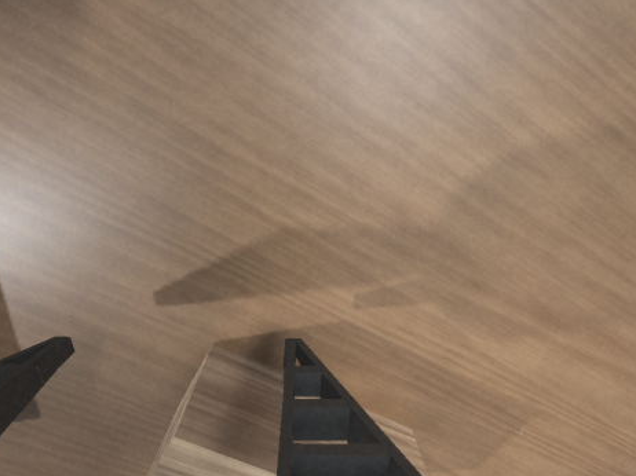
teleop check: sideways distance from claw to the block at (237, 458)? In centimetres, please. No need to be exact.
right by 2 centimetres
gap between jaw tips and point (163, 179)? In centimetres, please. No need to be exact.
5 centimetres
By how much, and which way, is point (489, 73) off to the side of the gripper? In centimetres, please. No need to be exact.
right by 9 centimetres
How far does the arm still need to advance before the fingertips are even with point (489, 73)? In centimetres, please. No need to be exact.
2 centimetres
